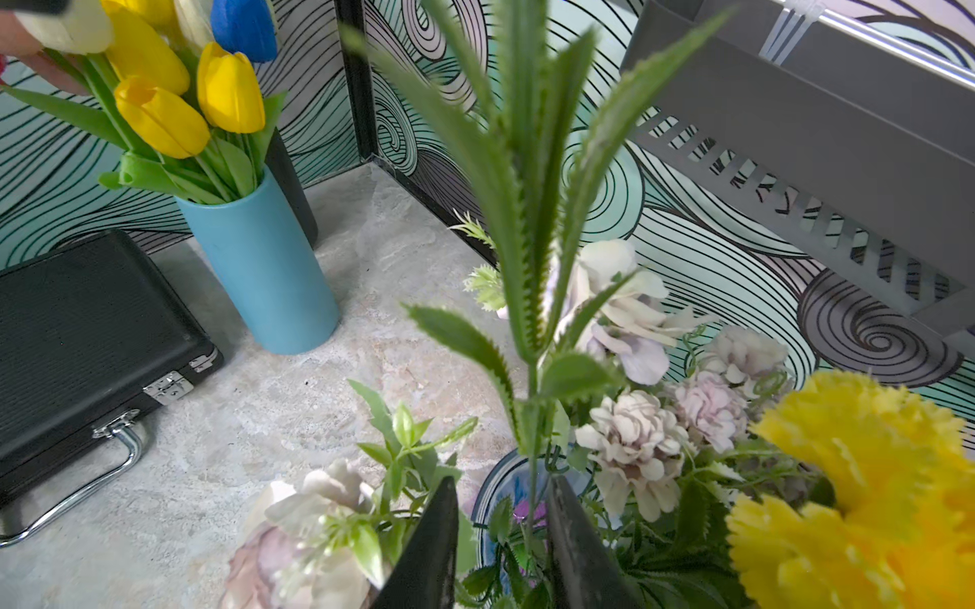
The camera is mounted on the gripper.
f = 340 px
[request] Would light from a torch held at the leafy green stem @ 526,265 have to travel left or right across the picture to reach the blue vase @ 257,265?
a. right
b. left
[reply] b
[request] Would a small move of the gripper to the camera's right take it farther from the blue vase @ 257,265?
a. no
b. yes
[reply] b
